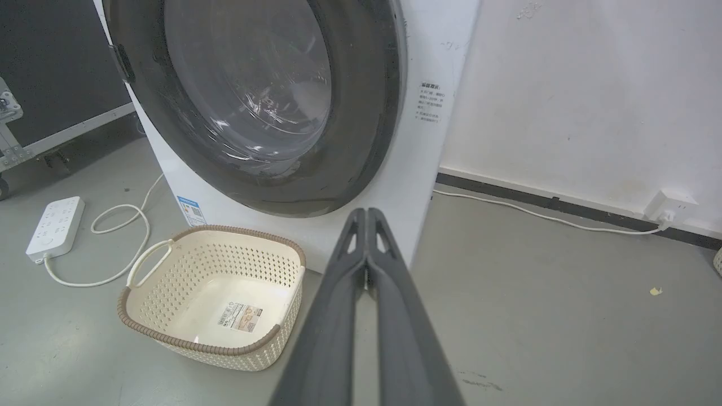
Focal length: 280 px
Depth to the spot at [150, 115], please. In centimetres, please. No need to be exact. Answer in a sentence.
The spot at [150, 115] sits 50 cm from the camera.
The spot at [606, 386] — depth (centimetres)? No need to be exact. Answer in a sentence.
From where the picture was taken, the spot at [606, 386] is about 52 cm away.
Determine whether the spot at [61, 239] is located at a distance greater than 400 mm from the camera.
yes
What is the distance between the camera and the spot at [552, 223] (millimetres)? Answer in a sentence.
Measured from the camera, the spot at [552, 223] is 887 mm away.
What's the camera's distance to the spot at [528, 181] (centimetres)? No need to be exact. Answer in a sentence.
The spot at [528, 181] has a depth from the camera of 90 cm.
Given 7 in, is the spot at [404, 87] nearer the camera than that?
no
